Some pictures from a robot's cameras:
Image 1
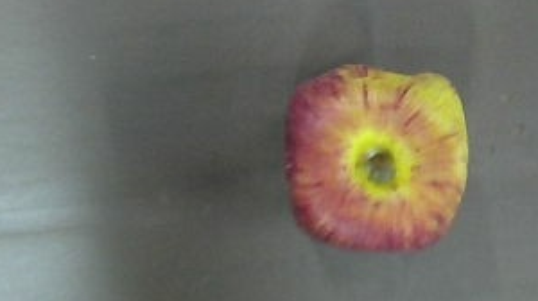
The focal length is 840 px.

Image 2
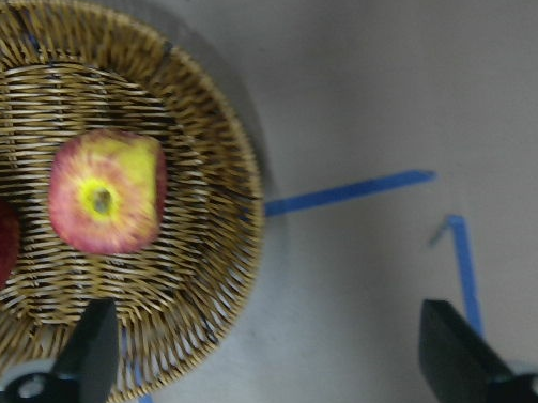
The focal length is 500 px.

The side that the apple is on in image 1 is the right.
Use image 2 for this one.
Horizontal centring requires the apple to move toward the right.
